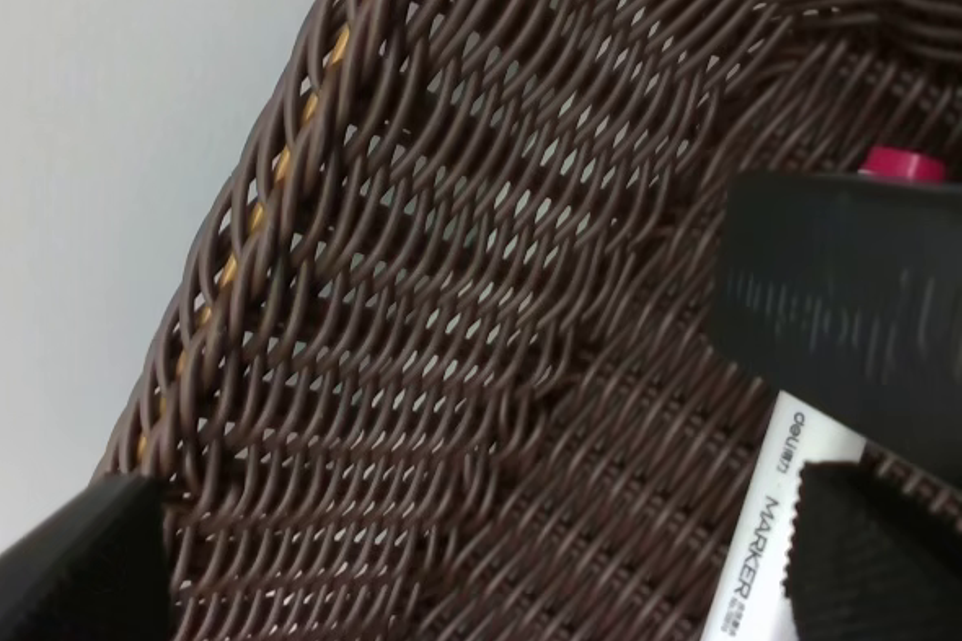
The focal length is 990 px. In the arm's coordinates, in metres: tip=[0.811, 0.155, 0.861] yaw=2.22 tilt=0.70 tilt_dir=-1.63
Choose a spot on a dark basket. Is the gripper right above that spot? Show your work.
Dark basket: at (437, 410)
Spot straight below the gripper: (738, 411)
Error right in the picture ≈ -0.065 m
Error up in the picture ≈ -0.002 m
Picture right, in the arm's axes = (cos(yaw), sin(yaw)) = (cos(2.22), sin(2.22)) = (-0.605, 0.797)
Picture up, in the arm's axes = (-sin(yaw), cos(yaw)) = (-0.797, -0.605)
Move = error right * picture right + error up * picture up = -0.065 * (-0.605, 0.797) + (-0.002) * (-0.797, -0.605) = (0.041, -0.051) m
Target = tip + move = (0.811, 0.155) + (0.041, -0.051) = (0.852, 0.104) m
Length of the move = sqrt(0.041^2 + (-0.051)^2) = 0.065 m
Lined up (within 0.02 m)? 0.065 >= 0.02, so no
